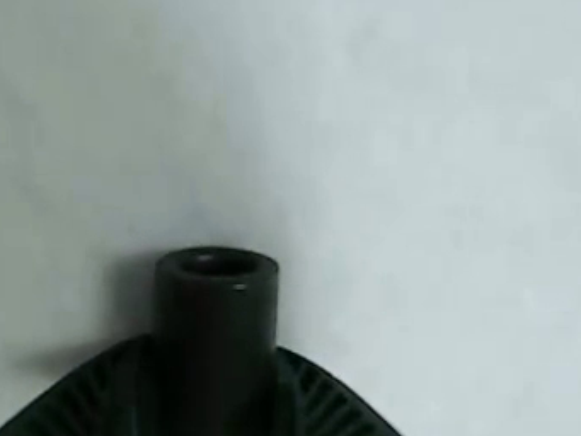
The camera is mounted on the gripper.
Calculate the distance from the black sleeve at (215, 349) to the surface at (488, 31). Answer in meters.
Around 0.065 m.
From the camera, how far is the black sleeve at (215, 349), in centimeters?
Somewhere near 11.7 cm.
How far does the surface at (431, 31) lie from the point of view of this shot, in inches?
About 4.8 in.
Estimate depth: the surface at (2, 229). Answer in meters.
Its depth is about 0.127 m.
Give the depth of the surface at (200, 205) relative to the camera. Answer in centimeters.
I'd estimate 13.0 cm.
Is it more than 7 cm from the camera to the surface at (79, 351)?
yep
